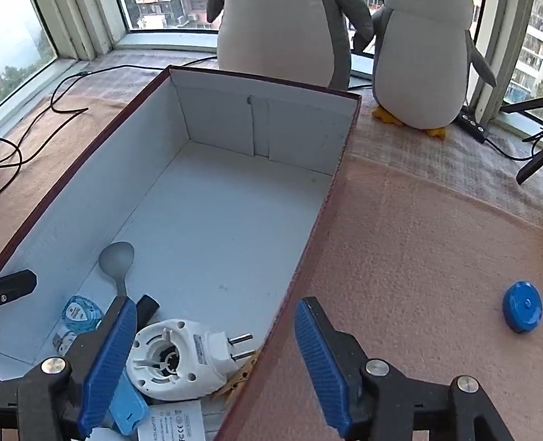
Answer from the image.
Is the surface at (341, 381) nearer than 100 millimetres to the camera or not? (Y/N)
Y.

Is the grey spoon near (118, 258) nearer than 200 millimetres to the camera or not? (Y/N)
N.

Is the white adapter near (171, 429) nearer than 250 millimetres to the camera or not? (Y/N)
Y.

